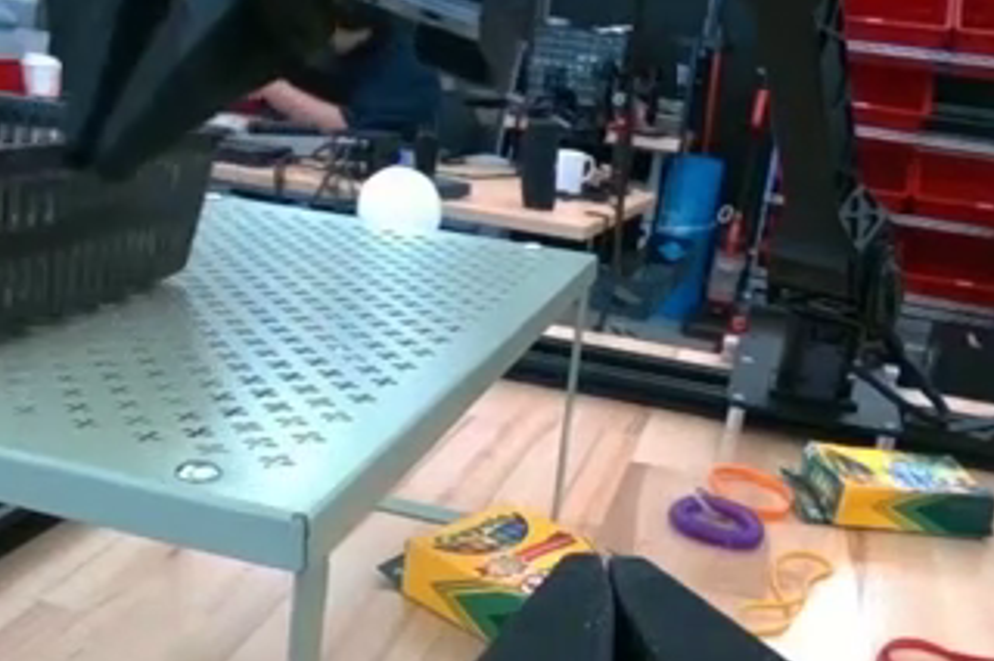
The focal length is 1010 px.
the yellow-and-green crayon box located at (486, 560) z distance from camera: 45 cm
left or right the yellow-and-green crayon box located at (486, 560): left
